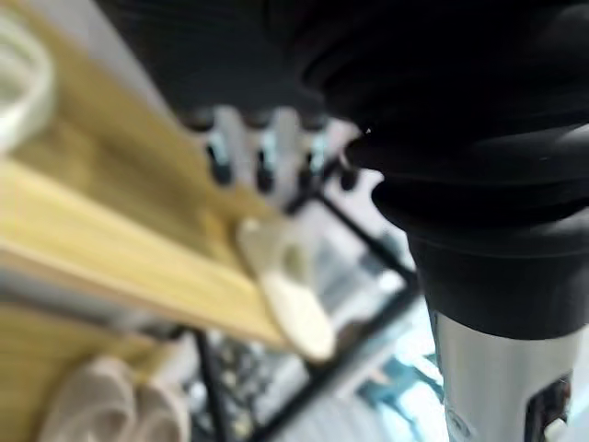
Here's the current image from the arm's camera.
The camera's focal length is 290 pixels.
Say how far pixel (29, 21) is from pixel (248, 93). [cm]
24.3
Pixel (469, 416) and pixel (562, 366): which one is nearer to the camera?
pixel (562, 366)
What is the true 3D distance from pixel (535, 49) to pixel (562, 366)? [cm]
9.1
What is the depth value of pixel (518, 246)? [cm]
6.4
How far does pixel (551, 62) lie from the point of view of this shot? [cm]
4.7
For this image, determine the depth of pixel (248, 93). [cm]
9.6
More than 10 cm between the camera and pixel (29, 21)? Yes or no?
Yes
Find the distance between pixel (535, 49) and the camera. [cm]
4.6
